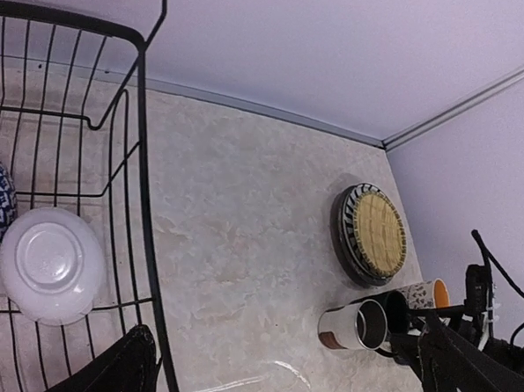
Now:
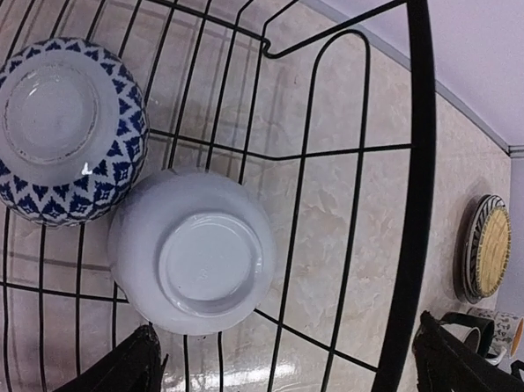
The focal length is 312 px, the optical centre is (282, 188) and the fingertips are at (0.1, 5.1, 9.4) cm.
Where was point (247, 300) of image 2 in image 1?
[76, 279]
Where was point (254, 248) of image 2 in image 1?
[74, 242]
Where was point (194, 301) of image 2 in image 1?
[42, 284]
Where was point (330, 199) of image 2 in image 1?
[167, 221]
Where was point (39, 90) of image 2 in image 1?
out of view
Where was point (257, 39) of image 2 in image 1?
[79, 118]
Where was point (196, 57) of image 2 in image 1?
[39, 141]
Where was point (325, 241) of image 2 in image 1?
[171, 255]
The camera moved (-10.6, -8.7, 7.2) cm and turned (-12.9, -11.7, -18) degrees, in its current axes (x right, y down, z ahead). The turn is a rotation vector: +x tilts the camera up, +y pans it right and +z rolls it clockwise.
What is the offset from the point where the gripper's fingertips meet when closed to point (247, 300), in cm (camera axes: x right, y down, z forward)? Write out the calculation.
In image 1: (76, 279)
Lens distortion: large, but it has little effect on this depth
With the camera's turn undone = (76, 279) rotated by (12.9, 11.7, 18) degrees = (154, 152)
Shift in y = 152 − 300 = -148 px
Pixels from centre = 152 − 188 = -36 px
Depth = (focal length × move down − pixels from centre × move ahead) ÷ shift = (312 × (-8.7) − (-36) × 7.2) ÷ (-148) = (-2714.4 − (-259.2)) ÷ (-148) = -2455.2 ÷ (-148) = 16.6 cm
Right of the camera ≈ -2.0 cm
Down from the camera ≈ 6.2 cm
Offset = (right, down, depth) − fingertips = (-2.0, 6.2, 16.6) − (0.1, 5.1, 9.4) = (-2.1, 1.1, 7.2) cm
Between the fingers? no
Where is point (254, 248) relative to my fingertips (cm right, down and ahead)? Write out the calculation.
In image 1: (74, 242)
Lens distortion: large, but it has little effect on this depth
With the camera's turn undone = (74, 242) rotated by (12.9, 11.7, 18) degrees = (159, 119)
Shift in y = 119 − 248 = -129 px
Pixels from centre = 119 − 188 = -69 px
Depth = (focal length × move down − pixels from centre × move ahead) ÷ shift = (312 × (-8.7) − (-69) × 7.2) ÷ (-129) = (-2714.4 − (-496.8)) ÷ (-129) = -2217.6 ÷ (-129) = 17.2 cm
Right of the camera = (x − centre x) × depth ÷ focal length = (254 − 282) × 17.2 ÷ 312 = -1.5 cm
Down from the camera = (y − centre y) × depth ÷ focal length = (248 − 188) × 17.2 ÷ 312 = 3.3 cm
Offset = (right, down, depth) − fingertips = (-1.5, 3.3, 17.2) − (0.1, 5.1, 9.4) = (-1.6, -1.8, 7.8) cm
Between the fingers? no
